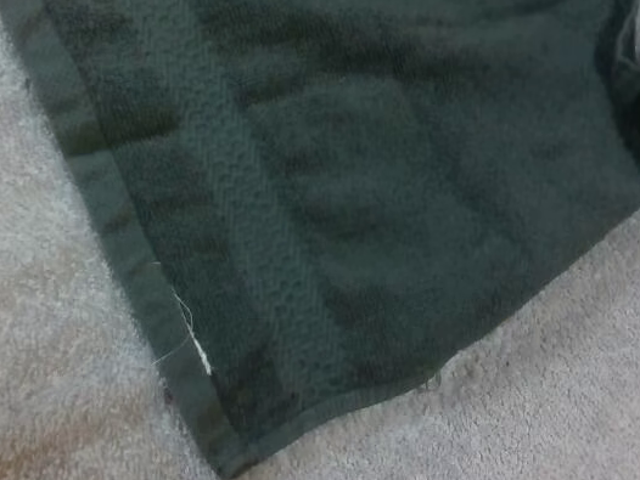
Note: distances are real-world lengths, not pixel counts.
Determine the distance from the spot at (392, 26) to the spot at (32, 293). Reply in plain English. The straight-line distance between the spot at (392, 26) and the spot at (32, 293) is 0.187 metres.
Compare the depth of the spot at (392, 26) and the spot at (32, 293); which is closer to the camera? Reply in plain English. Between the spot at (392, 26) and the spot at (32, 293), the one that comes first in depth is the spot at (32, 293).
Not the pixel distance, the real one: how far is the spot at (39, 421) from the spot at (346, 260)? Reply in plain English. The estimated distance from the spot at (346, 260) to the spot at (39, 421) is 0.128 metres.
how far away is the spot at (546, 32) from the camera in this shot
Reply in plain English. From where the picture was taken, the spot at (546, 32) is about 0.349 metres away.
